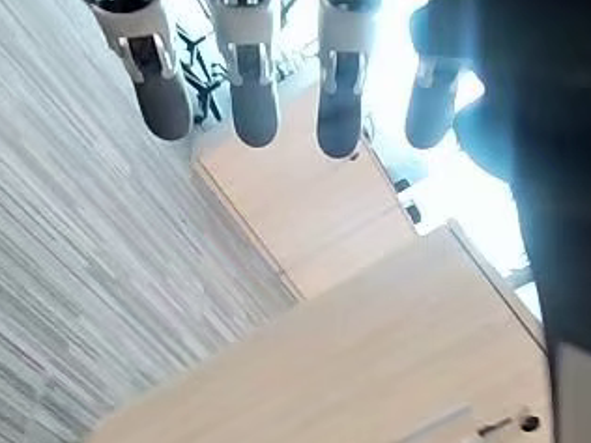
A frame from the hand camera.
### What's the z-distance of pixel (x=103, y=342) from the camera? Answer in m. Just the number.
1.089

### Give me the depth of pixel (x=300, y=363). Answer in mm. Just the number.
788

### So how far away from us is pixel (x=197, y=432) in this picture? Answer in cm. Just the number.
79.7

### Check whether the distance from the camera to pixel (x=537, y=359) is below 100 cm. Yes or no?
yes

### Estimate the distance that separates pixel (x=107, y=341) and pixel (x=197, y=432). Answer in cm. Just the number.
38.5

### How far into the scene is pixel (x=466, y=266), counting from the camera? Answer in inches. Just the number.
29.4

